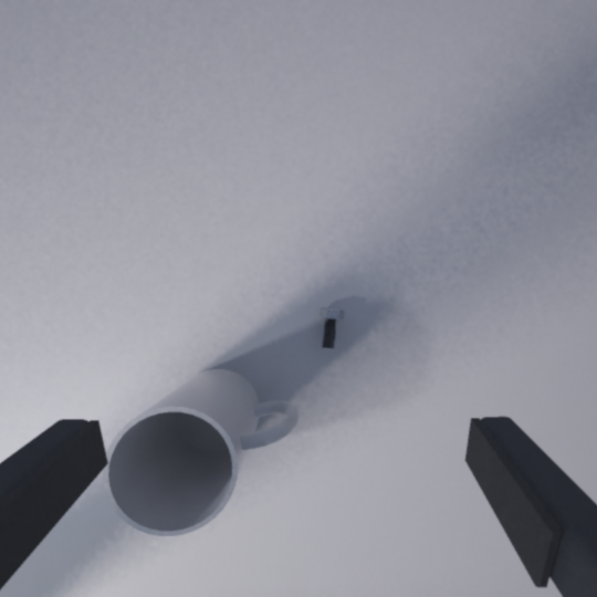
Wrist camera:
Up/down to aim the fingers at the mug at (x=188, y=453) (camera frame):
down
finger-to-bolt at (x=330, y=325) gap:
8 inches
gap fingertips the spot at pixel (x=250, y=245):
9 inches
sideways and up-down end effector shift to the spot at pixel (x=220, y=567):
3 inches left and 10 inches down
